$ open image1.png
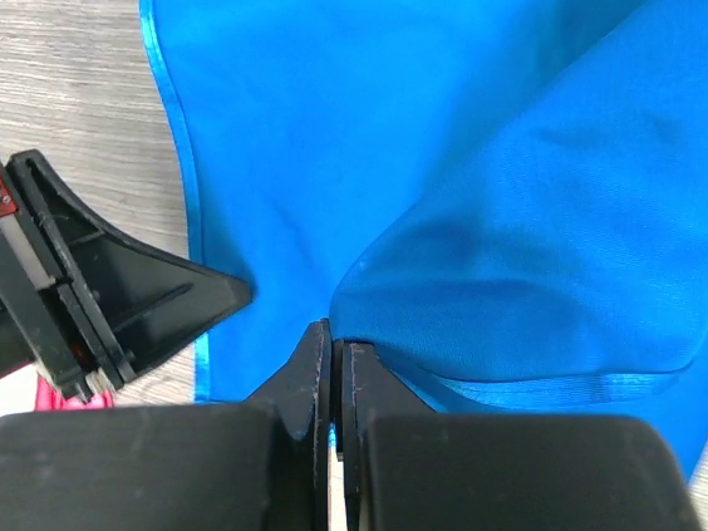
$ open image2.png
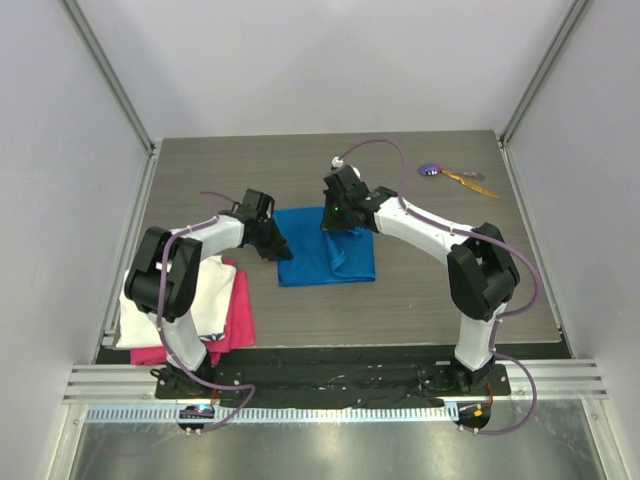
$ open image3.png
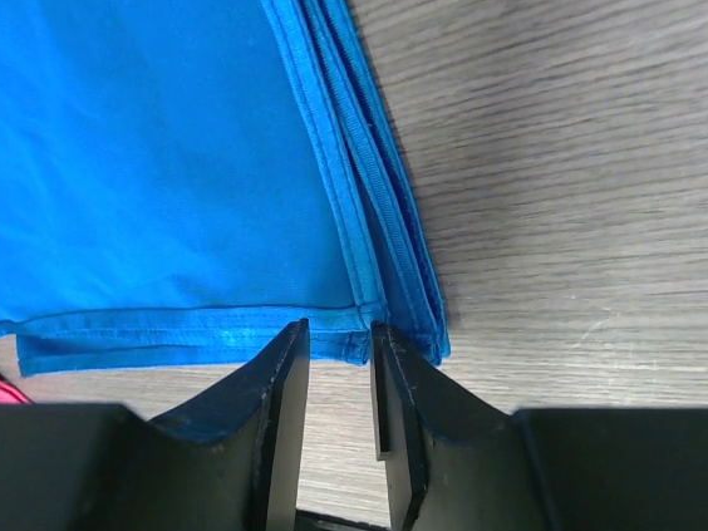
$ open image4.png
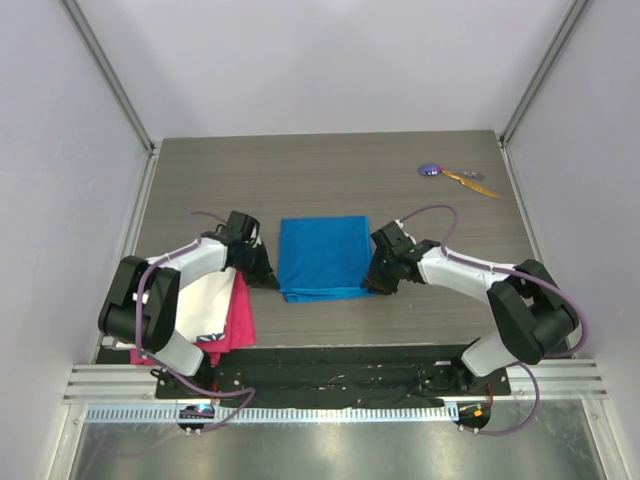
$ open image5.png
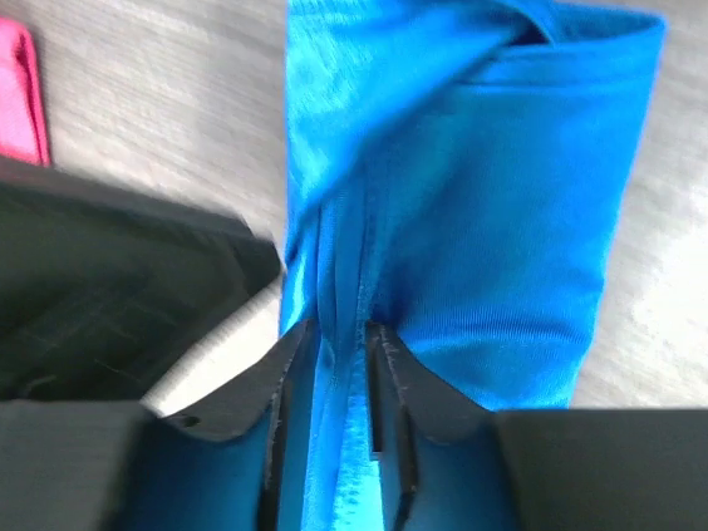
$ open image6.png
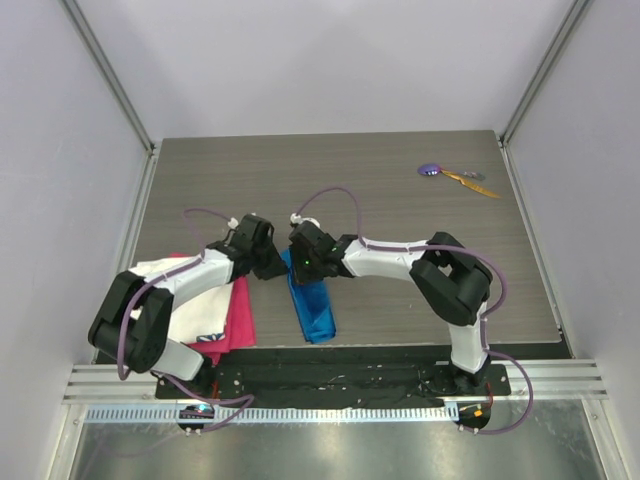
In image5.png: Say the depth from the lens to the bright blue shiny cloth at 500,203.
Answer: Roughly 0.122 meters from the viewpoint.
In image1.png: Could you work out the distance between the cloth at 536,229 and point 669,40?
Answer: Close to 0.068 meters.
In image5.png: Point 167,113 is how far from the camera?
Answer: Close to 0.157 meters.
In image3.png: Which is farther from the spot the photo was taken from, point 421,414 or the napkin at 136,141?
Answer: The napkin at 136,141 is the farther one.
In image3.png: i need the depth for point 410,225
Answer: Around 0.133 meters.
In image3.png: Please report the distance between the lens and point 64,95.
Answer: About 0.153 meters.
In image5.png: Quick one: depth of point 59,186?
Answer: Point 59,186 sits about 0.081 meters away.
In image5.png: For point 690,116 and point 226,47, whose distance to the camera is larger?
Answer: That would be point 226,47.
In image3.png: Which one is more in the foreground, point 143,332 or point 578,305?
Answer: Point 578,305 is closer.
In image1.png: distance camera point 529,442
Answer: It's roughly 0.032 meters from the lens.
